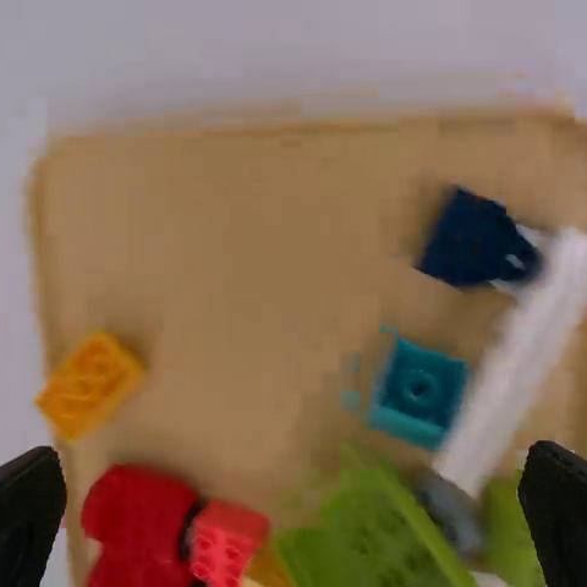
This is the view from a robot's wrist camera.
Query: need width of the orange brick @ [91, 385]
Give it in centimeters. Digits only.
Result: 3.8
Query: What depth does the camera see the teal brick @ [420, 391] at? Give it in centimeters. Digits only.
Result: 18.7
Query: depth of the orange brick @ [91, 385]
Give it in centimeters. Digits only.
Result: 24.7
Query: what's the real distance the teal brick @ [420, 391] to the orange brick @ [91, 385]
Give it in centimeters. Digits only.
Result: 16.6
